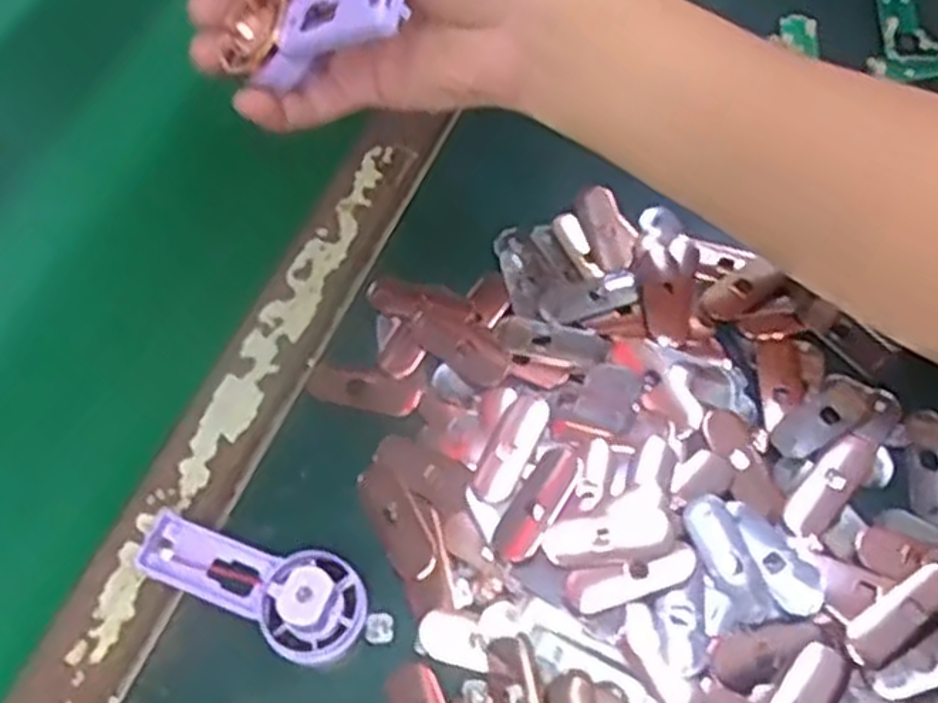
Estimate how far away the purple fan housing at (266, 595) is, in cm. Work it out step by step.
Opposite edges: (154, 517), (358, 639)
True size: about 9.3 cm
Apparent size = sqrt((358 - 154)^2 + (639 - 517)^2) = 238 px
Focal length: about 990 px
Distance from the camera = focal length * true size / apparent size = 990 * 9.3 / 238 = 38.7 cm
